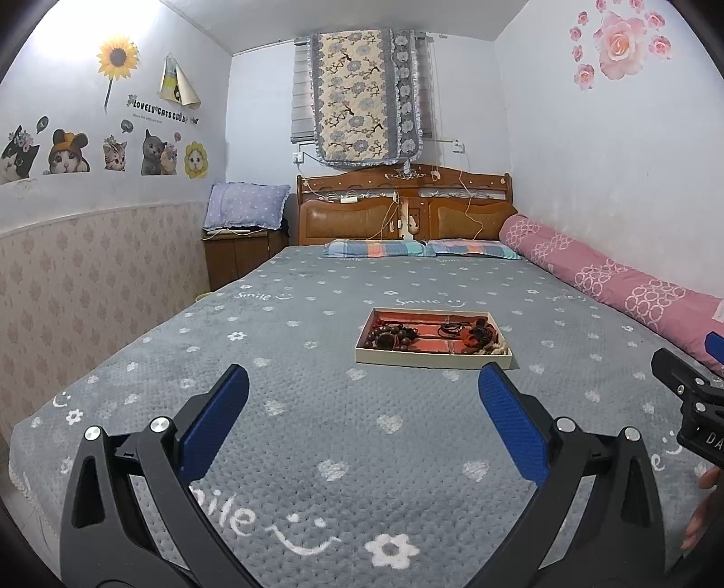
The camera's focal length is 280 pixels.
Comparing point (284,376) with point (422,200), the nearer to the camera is point (284,376).
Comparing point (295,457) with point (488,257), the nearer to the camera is point (295,457).
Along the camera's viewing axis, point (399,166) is 2.1 m out.
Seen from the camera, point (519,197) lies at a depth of 2.0 m.
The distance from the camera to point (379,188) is 2.2 m.
